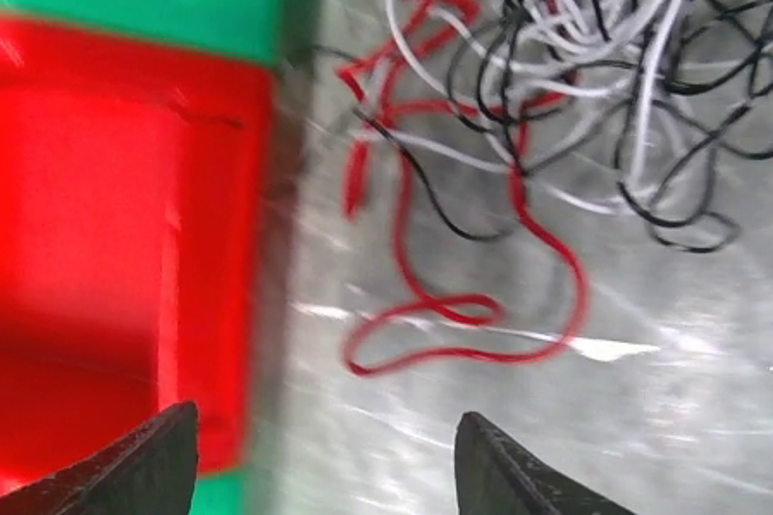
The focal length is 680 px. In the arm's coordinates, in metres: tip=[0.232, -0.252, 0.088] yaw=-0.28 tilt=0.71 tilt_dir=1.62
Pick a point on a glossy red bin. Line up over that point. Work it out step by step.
Glossy red bin: pixel (31, 193)
Where the gripper would land: (398, 351)
Gap right in the image ≈ -0.135 m
Gap up in the image ≈ 0.050 m
Image right, in the arm's axes = (cos(yaw), sin(yaw)) = (cos(-0.28), sin(-0.28)) = (0.961, -0.276)
Image up, in the arm's axes = (-sin(yaw), cos(yaw)) = (0.276, 0.961)
Move = gap right × image right + gap up × image up = -0.135 × (0.961, -0.276) + 0.050 × (0.276, 0.961) = (-0.116, 0.085) m
Goal = tip + move = (0.232, -0.252) + (-0.116, 0.085) = (0.116, -0.167) m
Length of the move = √((-0.116)² + 0.085²) = 0.144 m
Already lined up (within 0.02 m)? 0.144 ≥ 0.02, so no
